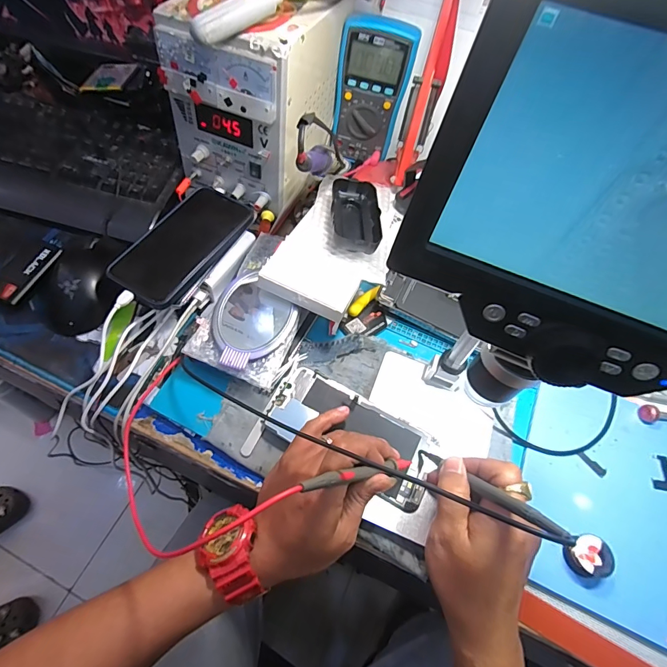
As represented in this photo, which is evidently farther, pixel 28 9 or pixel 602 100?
pixel 28 9

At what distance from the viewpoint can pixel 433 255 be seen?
185mm

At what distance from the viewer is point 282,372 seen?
409 mm

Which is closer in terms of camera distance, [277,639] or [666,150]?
[666,150]

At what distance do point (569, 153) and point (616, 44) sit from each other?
3.2 cm

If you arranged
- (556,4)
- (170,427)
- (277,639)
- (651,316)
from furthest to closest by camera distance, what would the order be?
(277,639)
(170,427)
(651,316)
(556,4)

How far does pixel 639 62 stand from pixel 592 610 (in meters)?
0.397

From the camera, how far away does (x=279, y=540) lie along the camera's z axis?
0.305 meters

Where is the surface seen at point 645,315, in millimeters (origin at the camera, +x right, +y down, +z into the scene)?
(128, -8, 172)

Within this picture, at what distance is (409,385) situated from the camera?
416mm

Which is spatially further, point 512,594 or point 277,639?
point 277,639

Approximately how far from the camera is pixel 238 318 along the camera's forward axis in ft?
1.304

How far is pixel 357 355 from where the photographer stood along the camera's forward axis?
1.436 ft

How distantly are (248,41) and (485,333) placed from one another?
1.152 feet

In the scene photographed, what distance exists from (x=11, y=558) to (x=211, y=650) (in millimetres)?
933

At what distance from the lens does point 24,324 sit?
16.52 inches

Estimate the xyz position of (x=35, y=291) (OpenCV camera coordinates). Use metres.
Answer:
(-0.334, -0.047, 0.425)

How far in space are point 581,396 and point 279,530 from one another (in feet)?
1.119

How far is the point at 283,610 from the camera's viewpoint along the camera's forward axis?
951mm

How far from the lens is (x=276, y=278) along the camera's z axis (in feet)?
1.302

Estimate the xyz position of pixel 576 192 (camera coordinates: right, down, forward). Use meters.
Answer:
(0.090, -0.053, 0.154)

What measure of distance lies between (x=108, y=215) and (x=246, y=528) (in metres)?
0.400

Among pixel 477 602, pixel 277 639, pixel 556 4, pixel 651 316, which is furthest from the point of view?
pixel 277 639
